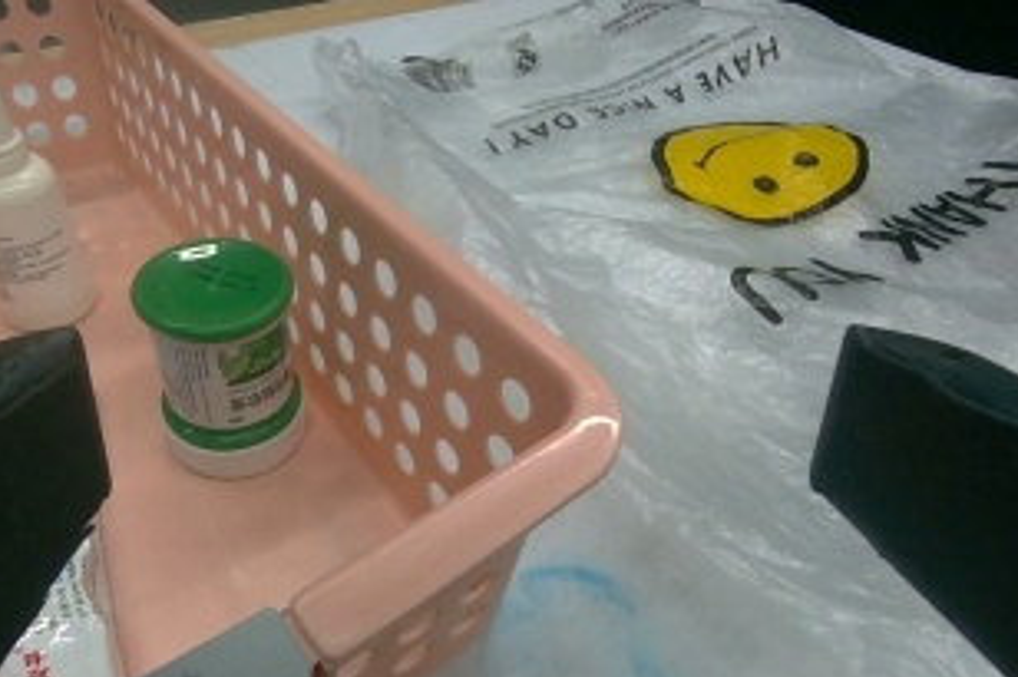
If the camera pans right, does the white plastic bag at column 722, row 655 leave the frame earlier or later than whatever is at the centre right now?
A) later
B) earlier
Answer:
A) later
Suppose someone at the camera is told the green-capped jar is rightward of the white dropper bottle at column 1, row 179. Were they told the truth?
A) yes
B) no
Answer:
A) yes
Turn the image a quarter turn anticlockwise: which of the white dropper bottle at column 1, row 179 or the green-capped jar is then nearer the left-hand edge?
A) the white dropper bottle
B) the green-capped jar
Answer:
A) the white dropper bottle
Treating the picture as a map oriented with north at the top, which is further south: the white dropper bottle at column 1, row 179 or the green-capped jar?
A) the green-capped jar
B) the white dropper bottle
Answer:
A) the green-capped jar
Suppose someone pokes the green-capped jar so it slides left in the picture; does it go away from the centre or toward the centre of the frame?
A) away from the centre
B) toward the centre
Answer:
A) away from the centre
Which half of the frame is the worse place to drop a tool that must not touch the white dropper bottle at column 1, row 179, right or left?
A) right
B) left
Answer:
B) left
